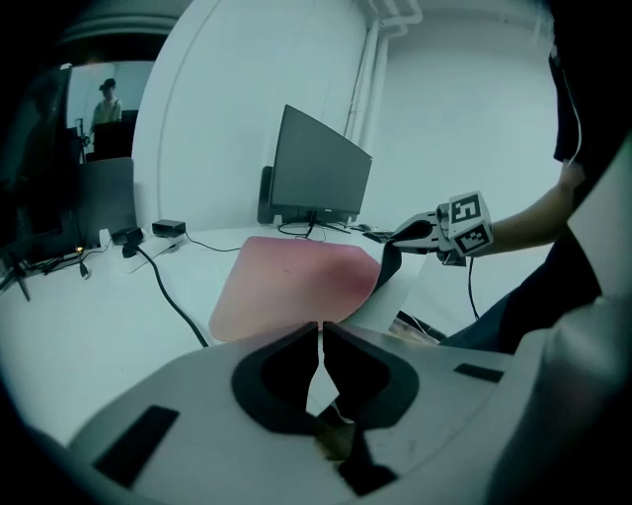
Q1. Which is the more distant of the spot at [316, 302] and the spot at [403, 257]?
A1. The spot at [403, 257]

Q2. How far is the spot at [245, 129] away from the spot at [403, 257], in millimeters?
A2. 896 millimetres

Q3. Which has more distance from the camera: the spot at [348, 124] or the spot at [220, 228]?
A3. The spot at [348, 124]

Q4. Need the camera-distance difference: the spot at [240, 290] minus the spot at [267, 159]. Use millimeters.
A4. -364 millimetres

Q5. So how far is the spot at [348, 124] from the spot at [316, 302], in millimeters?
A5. 1189 millimetres

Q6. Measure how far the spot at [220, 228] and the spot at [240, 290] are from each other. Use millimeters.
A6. 469 millimetres

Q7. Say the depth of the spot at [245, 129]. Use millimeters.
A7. 490 millimetres

